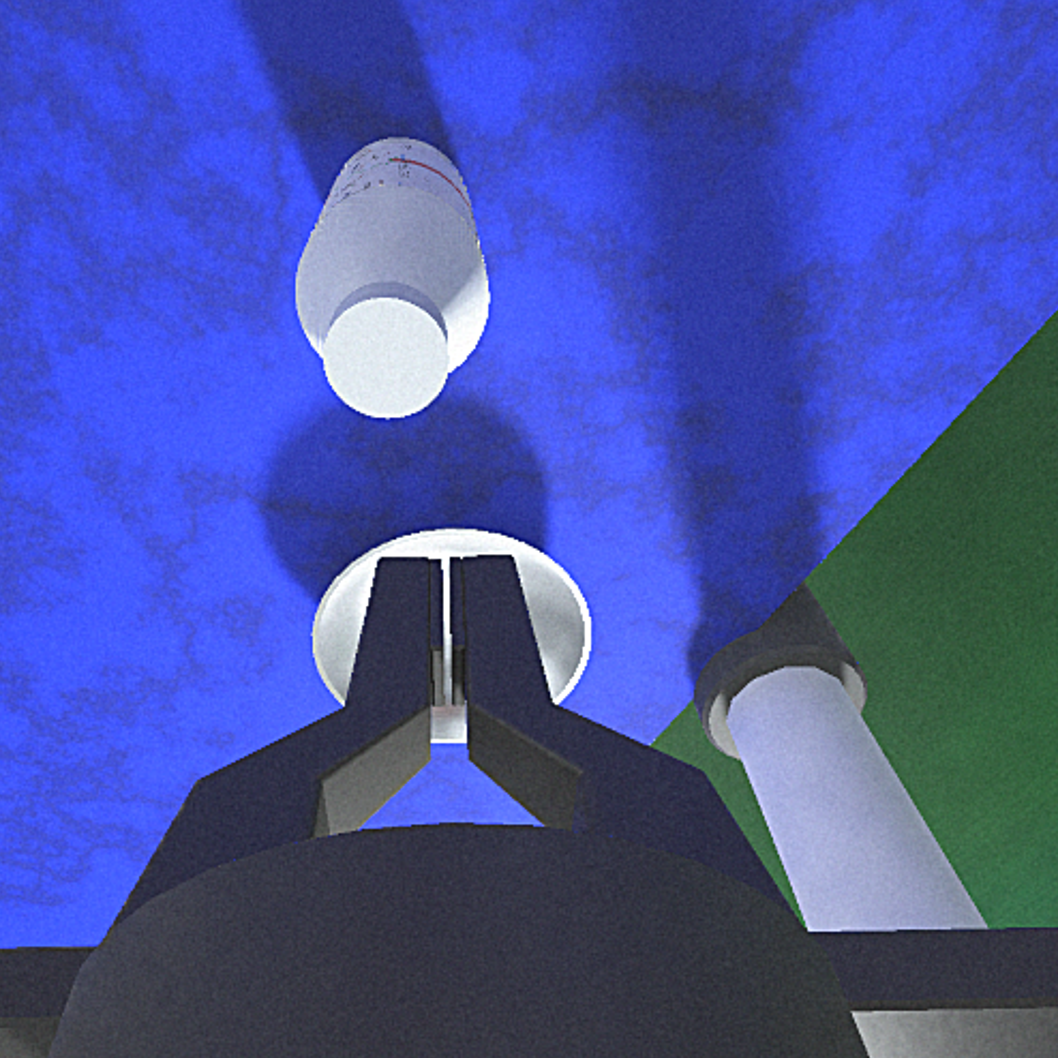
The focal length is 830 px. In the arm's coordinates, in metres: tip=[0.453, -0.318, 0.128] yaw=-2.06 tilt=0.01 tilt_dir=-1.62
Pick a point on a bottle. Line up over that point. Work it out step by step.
Bottle: at (395, 262)
Where the gripper would land: (436, 334)
Offset right in the image ≈ -0.010 m
Offset up in the image ≈ 0.010 m
Image right, in the arm's axes = (cos(yaw), sin(yaw)) = (cos(-2.06), sin(-2.06)) = (-0.470, -0.883)
Image up, in the arm's axes = (-sin(yaw), cos(yaw)) = (0.883, -0.470)
Move = offset right · image right + offset up · image up = -0.010 · (-0.470, -0.883) + 0.010 · (0.883, -0.470) = (0.014, 0.004) m
Target = tip + move = (0.453, -0.318) + (0.014, 0.004) = (0.467, -0.314) m
Distance to move = √(0.014² + 0.004²) = 0.015 m
Already lined up (within 0.02 m)? 0.015 < 0.02, so yes
